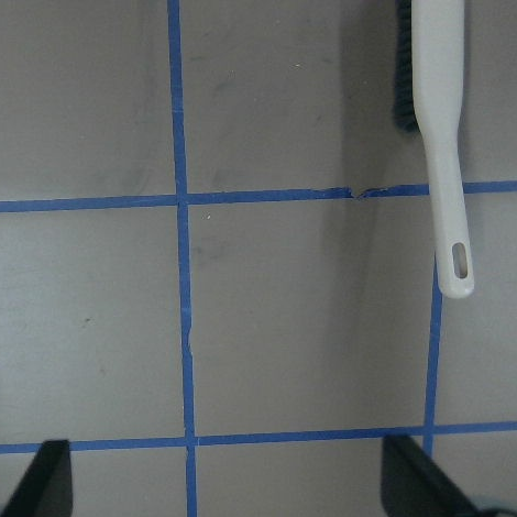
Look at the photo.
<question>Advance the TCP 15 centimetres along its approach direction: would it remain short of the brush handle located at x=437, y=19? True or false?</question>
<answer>true</answer>
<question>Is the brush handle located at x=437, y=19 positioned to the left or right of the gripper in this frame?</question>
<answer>Right, I think.</answer>
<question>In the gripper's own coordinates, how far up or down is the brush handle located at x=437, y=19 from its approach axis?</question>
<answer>Approximately 22 centimetres up.</answer>
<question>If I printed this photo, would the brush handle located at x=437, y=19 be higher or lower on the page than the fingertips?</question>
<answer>The brush handle located at x=437, y=19 is higher in the photo.</answer>
